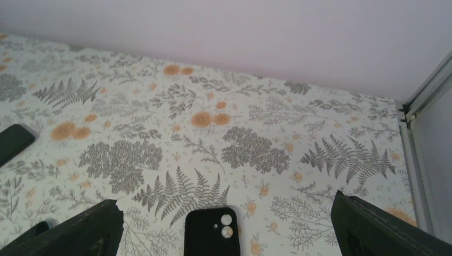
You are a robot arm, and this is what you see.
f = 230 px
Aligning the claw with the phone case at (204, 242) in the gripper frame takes four centimetres to the left and twenty-one centimetres down.
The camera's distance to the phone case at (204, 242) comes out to thirty-two centimetres.
